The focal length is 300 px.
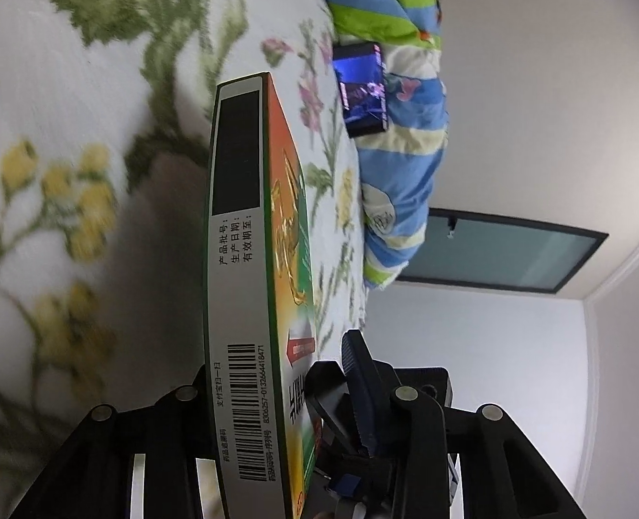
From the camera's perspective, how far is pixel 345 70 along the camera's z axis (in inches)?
13.73

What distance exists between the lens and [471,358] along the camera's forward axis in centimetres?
195.1

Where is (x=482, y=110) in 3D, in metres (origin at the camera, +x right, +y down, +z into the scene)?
(0.670, -0.595, 0.949)

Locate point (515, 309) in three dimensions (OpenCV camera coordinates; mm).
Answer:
(1651, 413, 2050)

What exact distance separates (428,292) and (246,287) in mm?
2398

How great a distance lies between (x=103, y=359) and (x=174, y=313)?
39 mm

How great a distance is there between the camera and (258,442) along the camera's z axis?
6.1 cm

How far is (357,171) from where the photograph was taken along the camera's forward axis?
0.506 m

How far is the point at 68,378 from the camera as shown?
0.186ft

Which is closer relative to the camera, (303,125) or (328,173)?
(303,125)

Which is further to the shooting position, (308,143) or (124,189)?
(308,143)

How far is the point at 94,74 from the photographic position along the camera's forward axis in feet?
0.182

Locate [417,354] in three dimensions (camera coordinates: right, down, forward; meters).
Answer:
(0.744, 0.710, 2.052)

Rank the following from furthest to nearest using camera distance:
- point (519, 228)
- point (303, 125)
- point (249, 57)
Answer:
point (519, 228) > point (303, 125) > point (249, 57)

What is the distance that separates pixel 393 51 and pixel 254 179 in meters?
0.393

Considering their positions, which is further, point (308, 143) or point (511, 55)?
point (511, 55)

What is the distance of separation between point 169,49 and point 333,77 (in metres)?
0.299

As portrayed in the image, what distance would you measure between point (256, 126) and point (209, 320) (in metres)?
0.059

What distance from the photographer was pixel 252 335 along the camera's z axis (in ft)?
0.225

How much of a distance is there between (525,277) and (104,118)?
97.43 inches

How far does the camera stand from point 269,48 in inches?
6.53

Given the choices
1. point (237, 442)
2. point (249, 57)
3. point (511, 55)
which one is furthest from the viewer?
point (511, 55)

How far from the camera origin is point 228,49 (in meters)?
0.124
